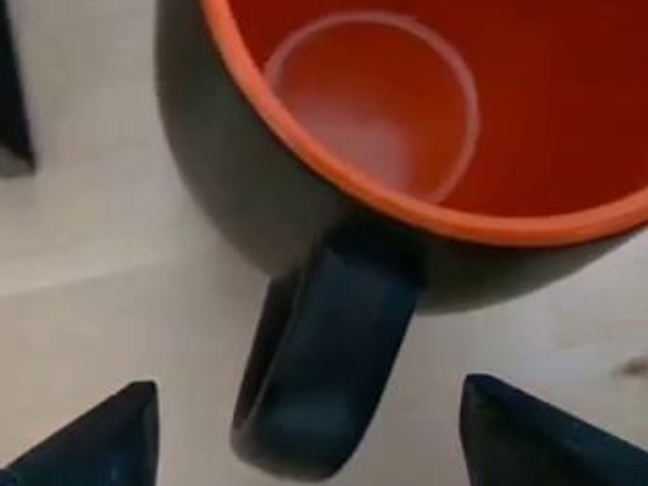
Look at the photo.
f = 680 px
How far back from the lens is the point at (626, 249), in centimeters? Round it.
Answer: Approximately 21 centimeters.
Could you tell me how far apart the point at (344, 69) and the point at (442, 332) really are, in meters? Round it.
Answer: Approximately 0.08 meters.
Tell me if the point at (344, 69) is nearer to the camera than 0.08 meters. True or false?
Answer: False.
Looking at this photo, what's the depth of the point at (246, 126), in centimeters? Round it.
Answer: Approximately 9 centimeters.
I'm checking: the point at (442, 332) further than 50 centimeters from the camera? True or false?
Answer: False.
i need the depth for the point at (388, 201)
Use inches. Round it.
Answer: Approximately 4 inches.
